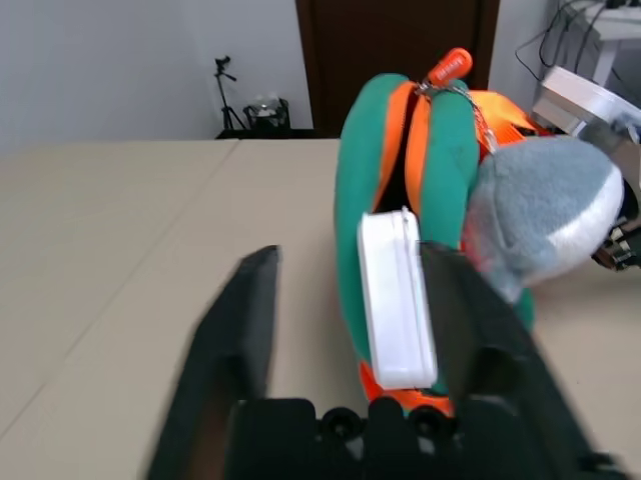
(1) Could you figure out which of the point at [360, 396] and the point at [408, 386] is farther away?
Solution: point at [360, 396]
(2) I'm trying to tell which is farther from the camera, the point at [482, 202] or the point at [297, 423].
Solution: point at [482, 202]
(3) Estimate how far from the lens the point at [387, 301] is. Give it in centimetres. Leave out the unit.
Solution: 18.5
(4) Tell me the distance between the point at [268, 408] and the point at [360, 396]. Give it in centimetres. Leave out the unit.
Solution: 30.5
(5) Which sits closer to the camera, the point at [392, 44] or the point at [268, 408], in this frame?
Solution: point at [268, 408]
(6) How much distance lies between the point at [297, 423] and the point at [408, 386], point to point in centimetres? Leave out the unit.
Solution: 14.0
